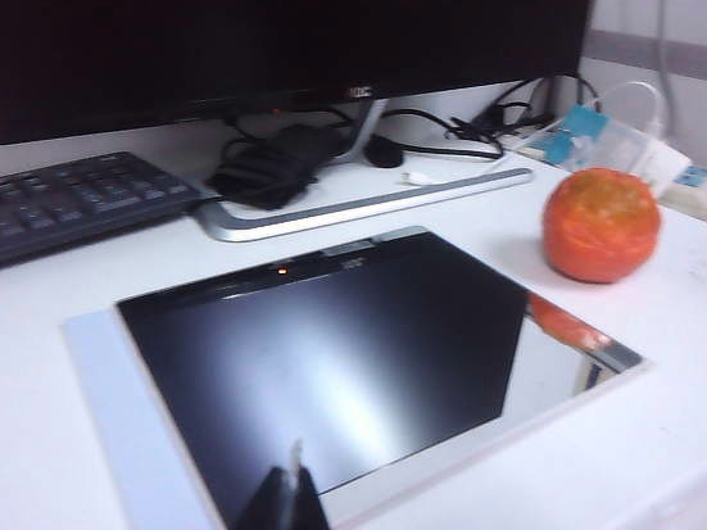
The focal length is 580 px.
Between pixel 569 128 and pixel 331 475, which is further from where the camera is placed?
pixel 569 128

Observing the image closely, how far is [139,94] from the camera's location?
0.406m

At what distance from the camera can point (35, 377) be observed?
0.295 m

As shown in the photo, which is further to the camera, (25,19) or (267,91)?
(267,91)

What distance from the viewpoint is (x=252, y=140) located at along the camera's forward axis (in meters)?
0.545

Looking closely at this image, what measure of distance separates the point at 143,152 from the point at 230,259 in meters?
0.216

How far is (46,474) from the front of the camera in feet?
0.798

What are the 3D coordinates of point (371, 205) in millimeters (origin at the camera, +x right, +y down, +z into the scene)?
(15, -50, 493)

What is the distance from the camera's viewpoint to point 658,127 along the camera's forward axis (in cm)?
73.3

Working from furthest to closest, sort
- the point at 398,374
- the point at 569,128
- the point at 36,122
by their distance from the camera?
the point at 569,128 → the point at 36,122 → the point at 398,374

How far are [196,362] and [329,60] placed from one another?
27.6 centimetres

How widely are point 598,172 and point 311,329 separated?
0.716 ft

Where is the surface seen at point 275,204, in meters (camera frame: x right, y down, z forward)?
(-0.066, -0.051, 0.489)

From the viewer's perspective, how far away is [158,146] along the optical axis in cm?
56.6

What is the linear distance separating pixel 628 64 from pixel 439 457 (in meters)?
0.696

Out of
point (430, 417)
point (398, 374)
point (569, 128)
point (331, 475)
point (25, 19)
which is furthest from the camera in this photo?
point (569, 128)

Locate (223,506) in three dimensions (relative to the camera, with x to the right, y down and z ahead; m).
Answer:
(-0.051, 0.094, 0.230)

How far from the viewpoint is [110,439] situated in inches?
10.23

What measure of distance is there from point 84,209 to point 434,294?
25.9 cm

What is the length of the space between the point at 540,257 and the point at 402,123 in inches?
13.30

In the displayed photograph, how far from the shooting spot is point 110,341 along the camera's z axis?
1.055ft

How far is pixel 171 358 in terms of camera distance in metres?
0.310

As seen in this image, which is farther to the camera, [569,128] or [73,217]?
[569,128]
